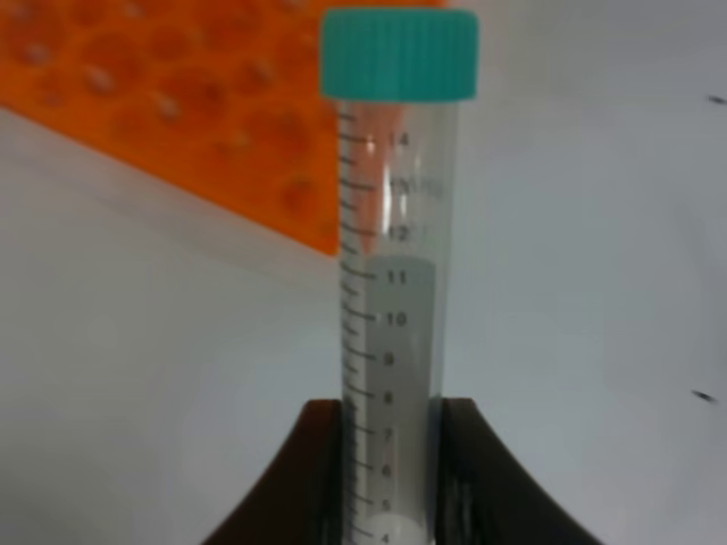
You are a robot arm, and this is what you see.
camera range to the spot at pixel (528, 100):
31cm
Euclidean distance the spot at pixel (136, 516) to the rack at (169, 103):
18cm
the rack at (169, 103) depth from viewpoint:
29cm
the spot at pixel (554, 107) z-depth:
31cm
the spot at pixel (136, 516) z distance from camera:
30cm
